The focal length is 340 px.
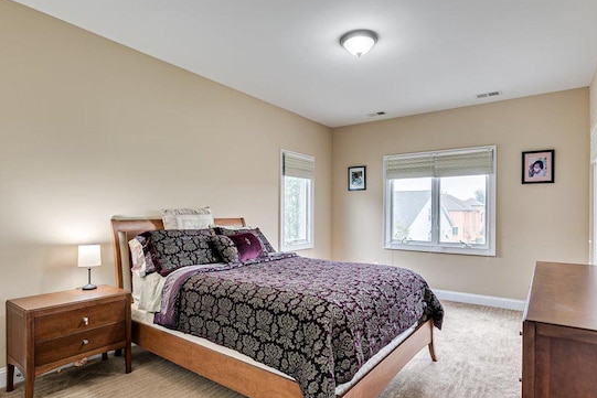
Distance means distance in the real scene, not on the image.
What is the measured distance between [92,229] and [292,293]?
1.97 meters

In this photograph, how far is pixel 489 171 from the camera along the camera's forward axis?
4598 millimetres

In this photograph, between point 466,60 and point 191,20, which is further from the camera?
point 466,60

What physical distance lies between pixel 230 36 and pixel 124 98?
45.4 inches

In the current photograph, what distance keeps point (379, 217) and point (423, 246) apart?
2.70 feet

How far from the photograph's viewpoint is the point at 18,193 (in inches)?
99.4

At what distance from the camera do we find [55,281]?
2.69 metres

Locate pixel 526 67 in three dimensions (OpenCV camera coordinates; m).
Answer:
(2.34, -1.34, 3.53)

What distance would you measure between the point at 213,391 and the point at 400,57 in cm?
329

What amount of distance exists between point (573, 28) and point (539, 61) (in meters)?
0.63

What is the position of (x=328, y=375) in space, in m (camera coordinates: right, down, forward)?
(0.15, 0.89, 1.68)

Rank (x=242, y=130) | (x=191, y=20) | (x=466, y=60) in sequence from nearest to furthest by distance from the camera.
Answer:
(x=191, y=20) → (x=466, y=60) → (x=242, y=130)

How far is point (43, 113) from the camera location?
2677 mm

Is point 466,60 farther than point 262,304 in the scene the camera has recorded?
Yes

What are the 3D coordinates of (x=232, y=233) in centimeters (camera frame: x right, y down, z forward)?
(-67, 35, 342)

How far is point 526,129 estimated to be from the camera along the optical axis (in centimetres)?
437

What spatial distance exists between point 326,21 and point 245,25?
0.64m

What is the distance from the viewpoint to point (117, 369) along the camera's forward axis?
8.83 feet

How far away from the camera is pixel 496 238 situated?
4.52m

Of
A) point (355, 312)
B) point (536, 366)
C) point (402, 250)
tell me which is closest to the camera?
point (536, 366)

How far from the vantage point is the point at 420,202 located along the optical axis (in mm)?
5185

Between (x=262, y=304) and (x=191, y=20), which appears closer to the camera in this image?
(x=262, y=304)

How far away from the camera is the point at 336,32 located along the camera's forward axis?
2855 mm
